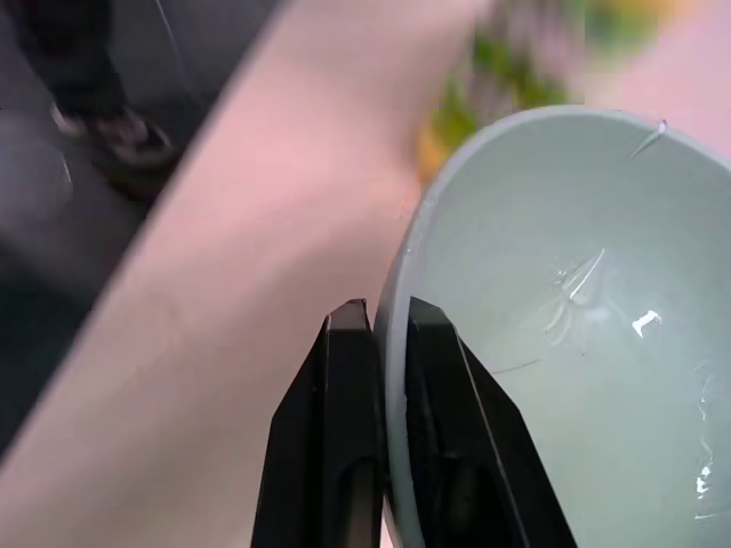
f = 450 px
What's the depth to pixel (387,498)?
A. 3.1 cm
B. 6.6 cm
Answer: B
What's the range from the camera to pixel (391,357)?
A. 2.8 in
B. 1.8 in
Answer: A
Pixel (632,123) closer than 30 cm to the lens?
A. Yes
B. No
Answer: A
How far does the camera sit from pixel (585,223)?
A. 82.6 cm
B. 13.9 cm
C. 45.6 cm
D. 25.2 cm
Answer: B
